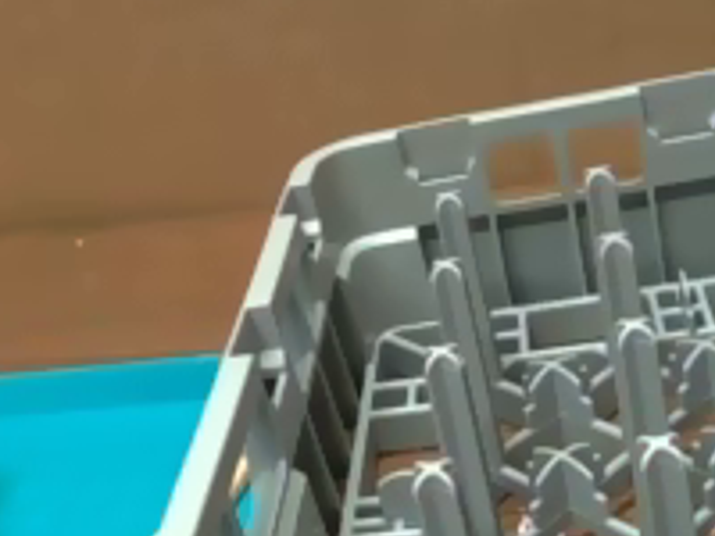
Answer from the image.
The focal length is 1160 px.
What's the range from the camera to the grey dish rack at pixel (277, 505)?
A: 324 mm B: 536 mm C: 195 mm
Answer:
A: 324 mm
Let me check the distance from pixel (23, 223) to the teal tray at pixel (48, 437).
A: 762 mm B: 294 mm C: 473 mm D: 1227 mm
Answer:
B: 294 mm
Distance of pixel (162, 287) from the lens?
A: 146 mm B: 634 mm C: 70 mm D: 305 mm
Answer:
B: 634 mm
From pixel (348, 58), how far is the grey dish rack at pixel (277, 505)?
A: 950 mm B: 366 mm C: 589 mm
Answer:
B: 366 mm
